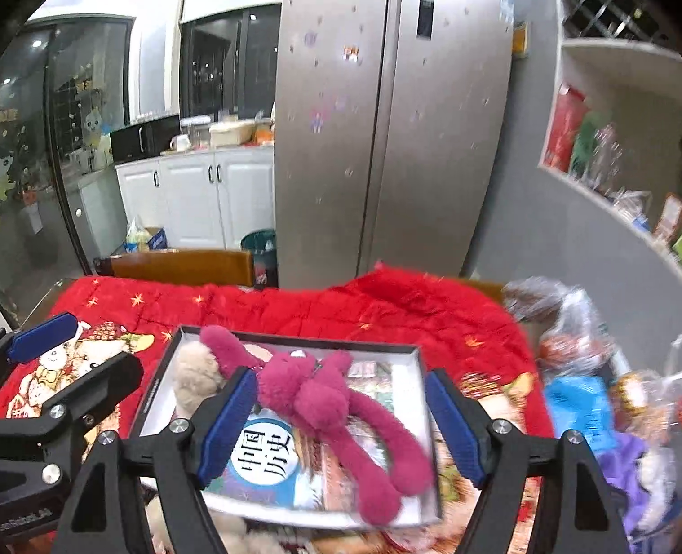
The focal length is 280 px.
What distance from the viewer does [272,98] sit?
5.238ft

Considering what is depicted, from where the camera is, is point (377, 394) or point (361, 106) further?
point (361, 106)

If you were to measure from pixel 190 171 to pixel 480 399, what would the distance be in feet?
5.919

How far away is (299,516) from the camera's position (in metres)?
0.182

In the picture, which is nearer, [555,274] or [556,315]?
[556,315]

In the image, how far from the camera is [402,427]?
246 millimetres

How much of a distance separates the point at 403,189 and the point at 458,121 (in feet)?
1.223

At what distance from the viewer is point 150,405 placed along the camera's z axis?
0.234m

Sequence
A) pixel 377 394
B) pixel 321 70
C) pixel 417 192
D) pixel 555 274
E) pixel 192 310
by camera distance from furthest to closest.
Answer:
pixel 417 192 > pixel 321 70 > pixel 555 274 > pixel 192 310 > pixel 377 394

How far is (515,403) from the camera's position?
0.923ft

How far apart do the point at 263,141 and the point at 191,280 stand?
1.268 metres

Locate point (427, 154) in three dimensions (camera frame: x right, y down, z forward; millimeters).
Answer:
(341, -486, 977)

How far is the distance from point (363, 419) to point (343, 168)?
0.980 metres

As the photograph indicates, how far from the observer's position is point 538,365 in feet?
1.132

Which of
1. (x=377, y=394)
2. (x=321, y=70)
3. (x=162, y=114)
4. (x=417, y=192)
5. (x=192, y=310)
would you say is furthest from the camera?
(x=162, y=114)

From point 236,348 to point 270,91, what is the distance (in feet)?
6.349

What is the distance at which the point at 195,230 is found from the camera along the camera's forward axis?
170.2cm

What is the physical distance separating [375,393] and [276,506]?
6.74 inches

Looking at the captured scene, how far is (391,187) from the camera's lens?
1.075m

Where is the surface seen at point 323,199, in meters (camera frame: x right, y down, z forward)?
(-0.073, -0.328, 1.137)

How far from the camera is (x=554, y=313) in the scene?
409mm

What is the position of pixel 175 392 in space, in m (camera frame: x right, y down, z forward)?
(-0.175, 0.119, 0.234)
